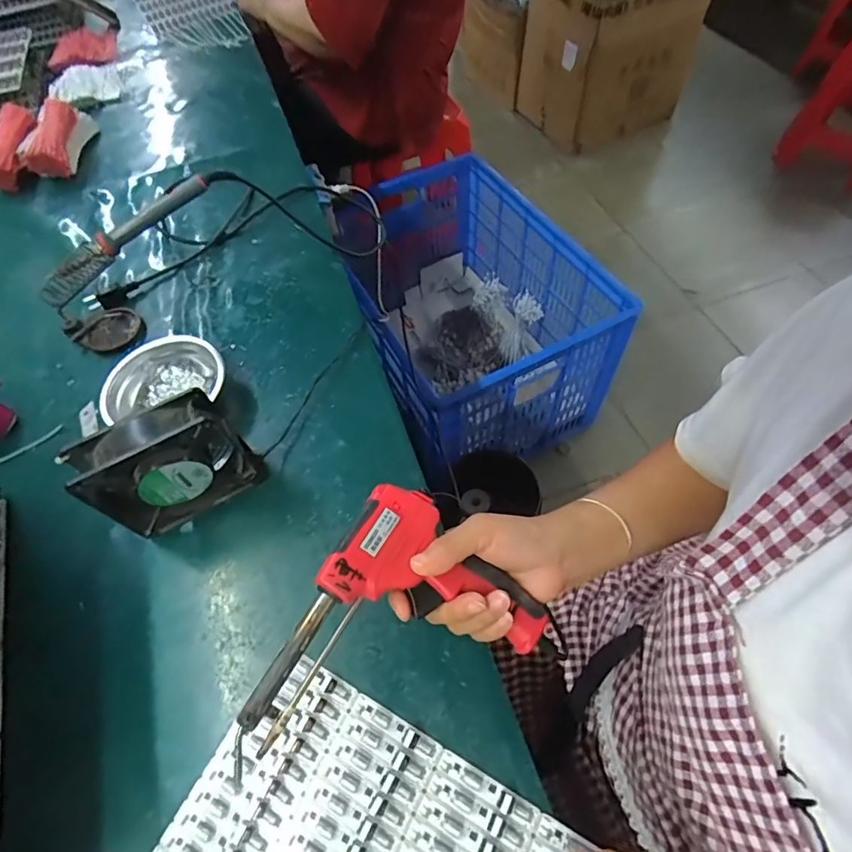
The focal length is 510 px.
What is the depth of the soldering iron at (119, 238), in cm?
57.9
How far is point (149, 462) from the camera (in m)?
0.437
